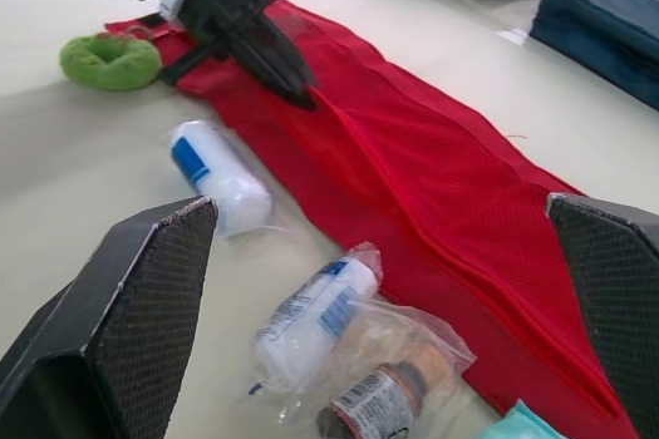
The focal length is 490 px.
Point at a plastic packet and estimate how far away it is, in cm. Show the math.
Position in the image: (207, 159)
Edge pixels: (201, 192), (246, 165)
Size in the image = √((246 - 201)² + (192 - 165)²) = 52 px
Real size ≈ 3.0 cm
Distance = focal length · real size / size in the image = 490 · 3.0 / 52 = 28.3 cm
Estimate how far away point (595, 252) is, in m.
0.08
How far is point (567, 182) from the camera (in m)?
0.35
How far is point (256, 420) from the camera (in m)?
0.20
